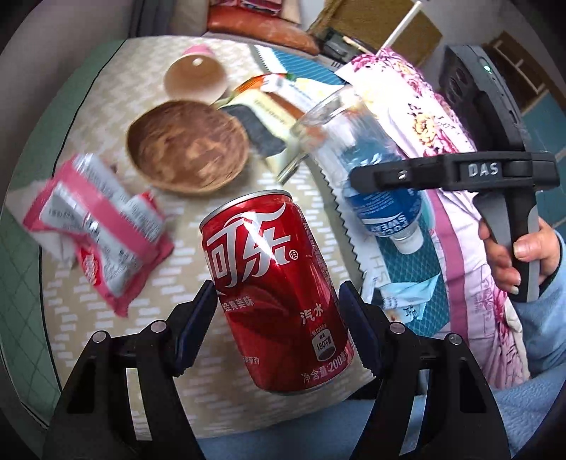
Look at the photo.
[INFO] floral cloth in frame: yes
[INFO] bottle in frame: yes
